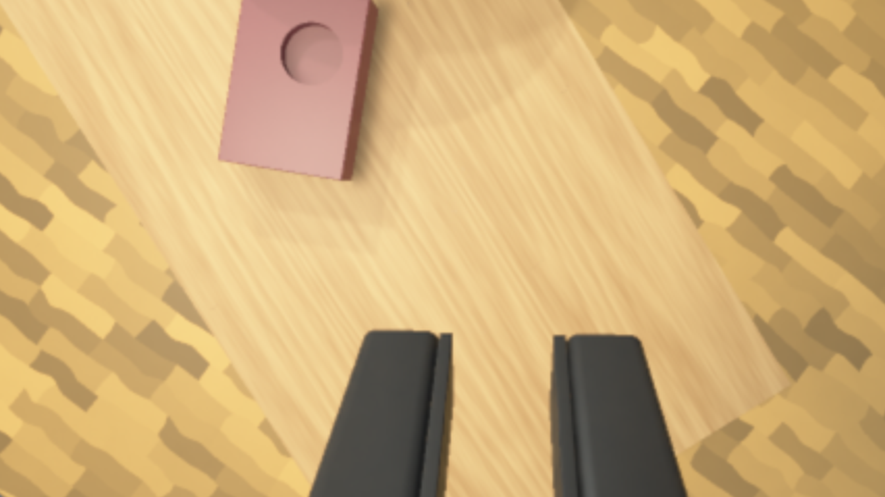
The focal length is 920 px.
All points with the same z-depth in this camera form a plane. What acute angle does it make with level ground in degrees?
5

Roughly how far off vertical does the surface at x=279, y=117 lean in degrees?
90

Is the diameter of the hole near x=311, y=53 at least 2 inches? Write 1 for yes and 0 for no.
0

